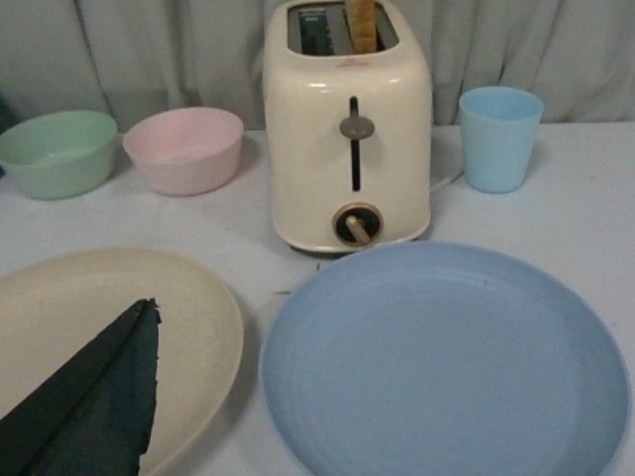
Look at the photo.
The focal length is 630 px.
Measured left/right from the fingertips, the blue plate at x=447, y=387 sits 2.4 inches to the right.
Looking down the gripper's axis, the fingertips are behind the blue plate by 7.8 inches.
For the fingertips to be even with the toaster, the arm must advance 13.2 inches.
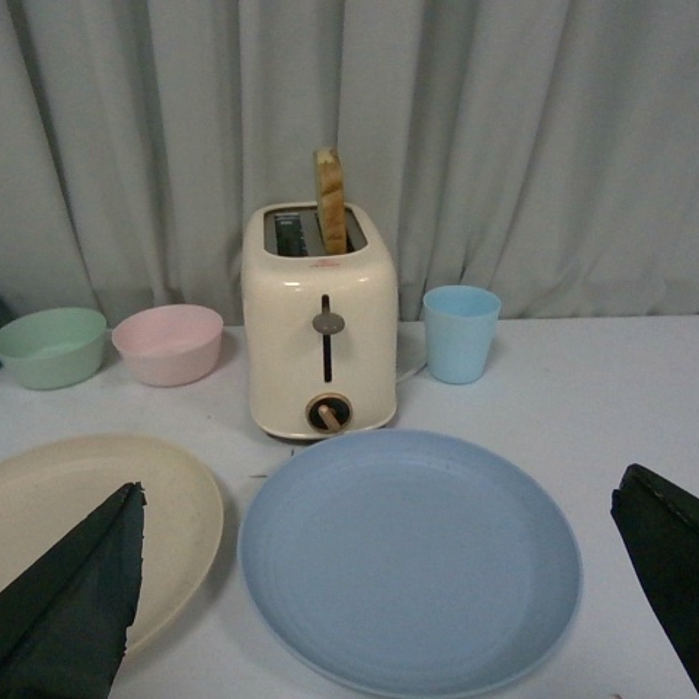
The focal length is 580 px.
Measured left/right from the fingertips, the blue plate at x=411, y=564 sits 2.4 inches to the right.
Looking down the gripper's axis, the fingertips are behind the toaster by 13.2 inches.
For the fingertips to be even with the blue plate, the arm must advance 7.8 inches.
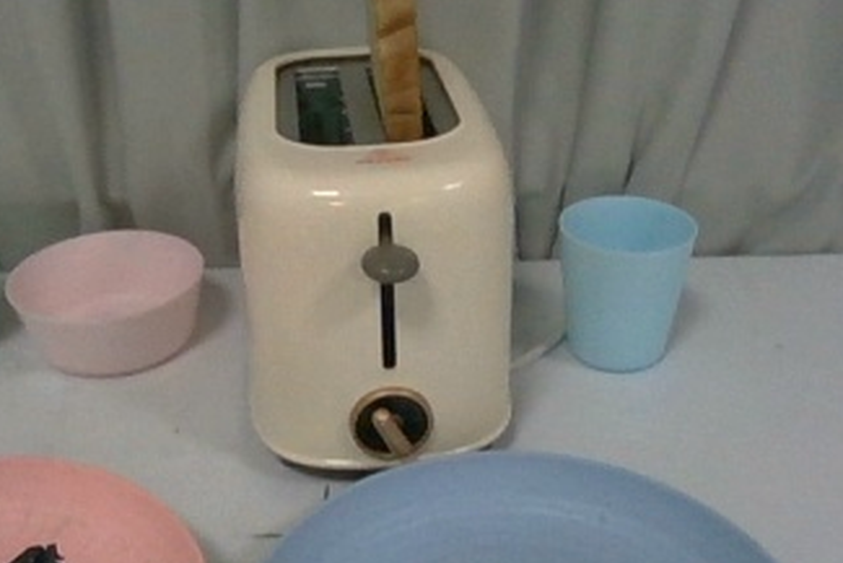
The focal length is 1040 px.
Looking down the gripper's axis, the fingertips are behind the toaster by 13.2 inches.
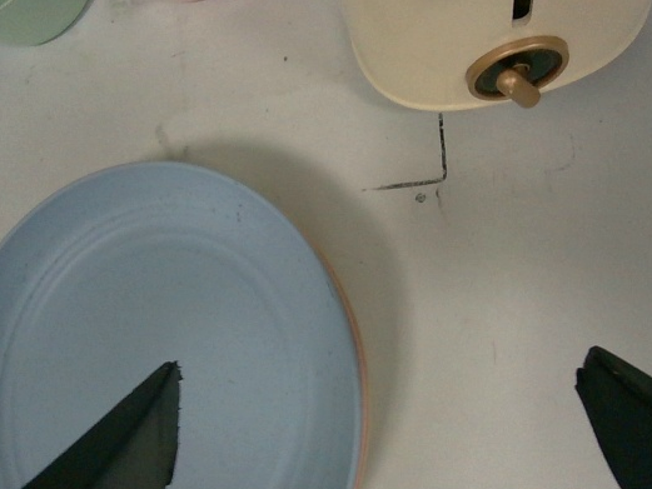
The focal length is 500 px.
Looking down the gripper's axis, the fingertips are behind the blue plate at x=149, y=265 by 5.8 inches.
